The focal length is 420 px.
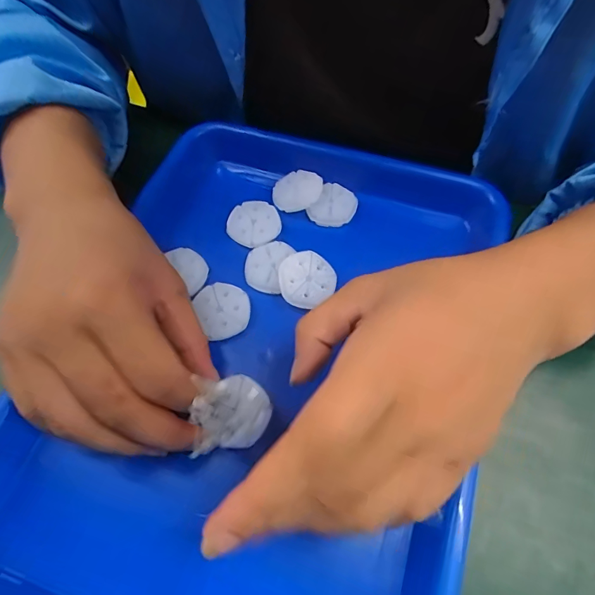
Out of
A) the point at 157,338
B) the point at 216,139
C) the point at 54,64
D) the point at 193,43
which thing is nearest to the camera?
the point at 157,338

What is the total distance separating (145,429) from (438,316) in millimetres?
145

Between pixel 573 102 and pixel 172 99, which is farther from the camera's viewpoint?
pixel 172 99

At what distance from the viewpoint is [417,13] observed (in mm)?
237

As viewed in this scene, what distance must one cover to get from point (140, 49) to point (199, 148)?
0.080 m

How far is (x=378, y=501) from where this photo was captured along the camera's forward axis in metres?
0.171

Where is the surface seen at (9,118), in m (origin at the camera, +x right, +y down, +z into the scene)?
(-0.174, -0.108, 0.251)

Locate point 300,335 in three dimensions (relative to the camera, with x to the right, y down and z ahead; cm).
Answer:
(0.2, 1.9, 21.3)

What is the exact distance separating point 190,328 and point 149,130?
0.796ft

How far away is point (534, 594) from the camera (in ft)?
0.682

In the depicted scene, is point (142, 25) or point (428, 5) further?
point (142, 25)

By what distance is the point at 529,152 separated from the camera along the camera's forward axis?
0.272m

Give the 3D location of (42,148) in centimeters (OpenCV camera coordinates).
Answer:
(-15.0, -8.8, 24.5)

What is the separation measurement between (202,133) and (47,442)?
0.780ft

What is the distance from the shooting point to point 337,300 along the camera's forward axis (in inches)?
8.22

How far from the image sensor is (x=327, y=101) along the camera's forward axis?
0.998ft

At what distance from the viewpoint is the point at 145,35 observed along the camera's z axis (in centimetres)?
29.3

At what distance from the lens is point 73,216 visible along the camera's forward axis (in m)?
0.223

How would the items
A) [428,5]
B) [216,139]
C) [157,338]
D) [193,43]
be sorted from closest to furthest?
[157,338], [428,5], [193,43], [216,139]

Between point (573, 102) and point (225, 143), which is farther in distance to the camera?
point (225, 143)

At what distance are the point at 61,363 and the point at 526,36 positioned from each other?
0.268 m

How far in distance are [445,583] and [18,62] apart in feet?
1.167

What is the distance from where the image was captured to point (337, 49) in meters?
0.266
